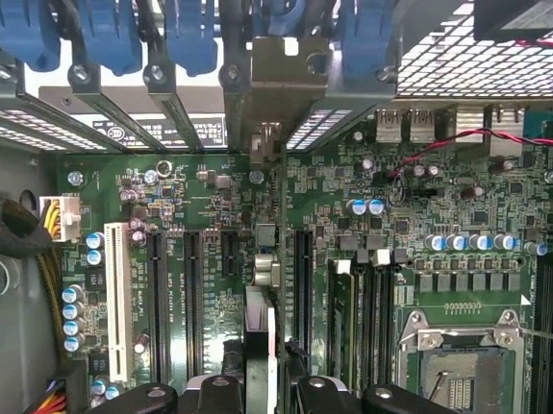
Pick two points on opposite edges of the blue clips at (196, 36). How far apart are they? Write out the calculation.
Real span ≈ 1.1 cm
Endpoints: (166, 39), (213, 35)
Span in the image = √((213 − 166)² + (39 − 35)²) = 47 px
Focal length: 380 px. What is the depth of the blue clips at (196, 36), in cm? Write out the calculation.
Depth = focal length × real span ÷ span in the image = 380 × 1.1 ÷ 47 = 8.9 cm
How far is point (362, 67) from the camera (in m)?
0.097
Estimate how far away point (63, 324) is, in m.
0.213
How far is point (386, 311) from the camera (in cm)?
21.8
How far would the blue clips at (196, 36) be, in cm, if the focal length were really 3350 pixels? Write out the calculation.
Depth = focal length × real span ÷ span in the image = 3350 × 1.1 ÷ 47 = 78.4 cm
